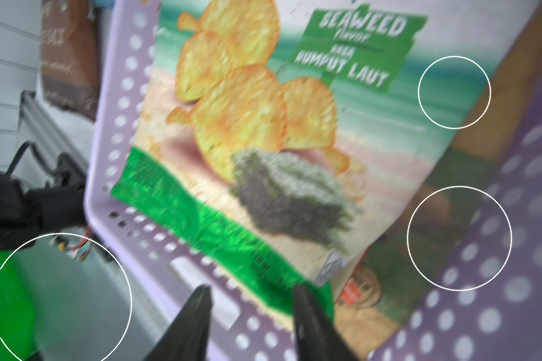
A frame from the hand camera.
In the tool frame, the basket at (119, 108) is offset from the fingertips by 118mm to the left, 61mm up and 122mm forward.
